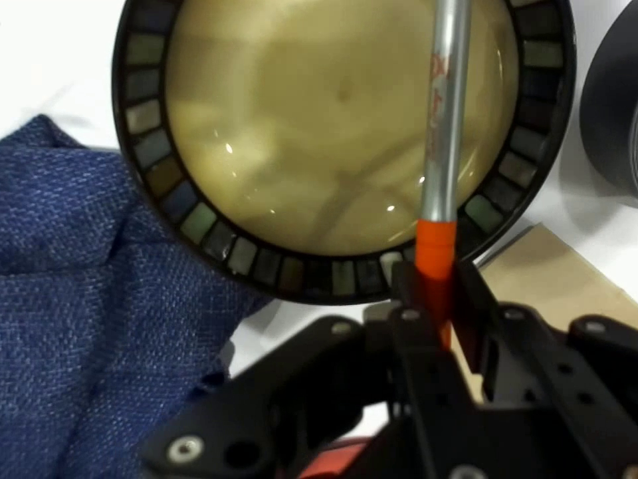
Operator: Find the distance between the surface at column 513, row 362 and the camera. Use meters.
Robot: 0.106 m
Operator: Do you think the bowl at pixel column 287, row 134 or the slim silver-grey stick at pixel column 444, row 119 is closer to the camera?
Robot: The slim silver-grey stick
Operator: How far is the surface at column 385, row 270 from where the picture was taken (meters)?
Robot: 0.287 m
Operator: Give me the depth of the surface at column 63, row 161. Use meters.
Robot: 0.251 m
Operator: the camera and the surface at column 78, row 236 less than 0.2 m apart?
Robot: No
Operator: Can you see whether the surface at column 279, row 188 or the surface at column 323, row 444 is farther from the camera?
Robot: The surface at column 279, row 188
Operator: What's the range from the camera to the surface at column 464, row 253 (meters)?
Robot: 0.277 m
